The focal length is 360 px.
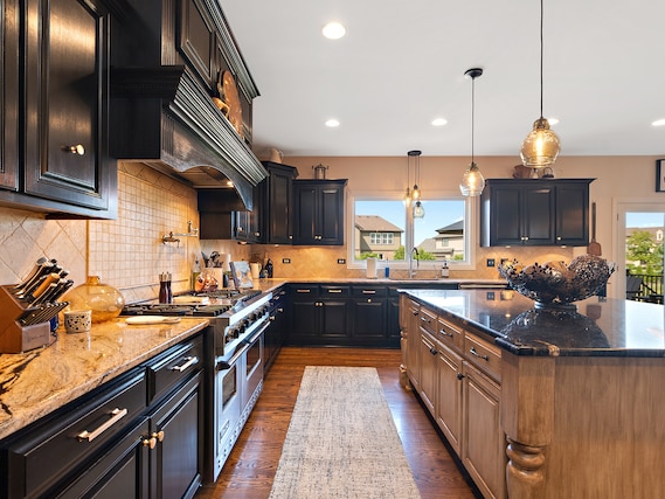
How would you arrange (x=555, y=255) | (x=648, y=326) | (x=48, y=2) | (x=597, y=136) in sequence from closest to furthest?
(x=48, y=2), (x=648, y=326), (x=597, y=136), (x=555, y=255)

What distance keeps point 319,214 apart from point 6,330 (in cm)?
437

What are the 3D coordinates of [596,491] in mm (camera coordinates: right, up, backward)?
(989, -907, -1392)

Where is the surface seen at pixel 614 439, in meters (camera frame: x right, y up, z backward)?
(1.04, -0.71, -1.38)

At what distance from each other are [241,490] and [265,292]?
1720 millimetres

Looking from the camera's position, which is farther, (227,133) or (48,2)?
(227,133)

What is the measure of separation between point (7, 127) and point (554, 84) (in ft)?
12.9

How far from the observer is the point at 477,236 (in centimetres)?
567

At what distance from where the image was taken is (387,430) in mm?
2551

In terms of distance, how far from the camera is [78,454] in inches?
35.9

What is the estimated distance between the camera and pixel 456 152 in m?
5.47

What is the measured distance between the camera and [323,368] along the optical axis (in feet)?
12.9

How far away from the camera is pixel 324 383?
11.3ft

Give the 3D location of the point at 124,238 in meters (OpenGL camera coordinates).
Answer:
(-1.27, 0.06, -2.17)

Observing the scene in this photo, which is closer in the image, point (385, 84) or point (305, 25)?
point (305, 25)

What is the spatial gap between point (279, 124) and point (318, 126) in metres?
0.47

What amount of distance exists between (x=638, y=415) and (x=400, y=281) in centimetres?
370

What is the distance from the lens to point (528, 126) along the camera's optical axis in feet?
14.4

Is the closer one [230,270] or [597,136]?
[230,270]

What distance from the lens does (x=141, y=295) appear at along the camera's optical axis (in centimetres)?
236

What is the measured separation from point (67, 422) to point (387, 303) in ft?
14.2

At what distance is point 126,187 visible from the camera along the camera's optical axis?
217 cm

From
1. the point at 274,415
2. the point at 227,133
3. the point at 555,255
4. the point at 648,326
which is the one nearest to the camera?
the point at 648,326
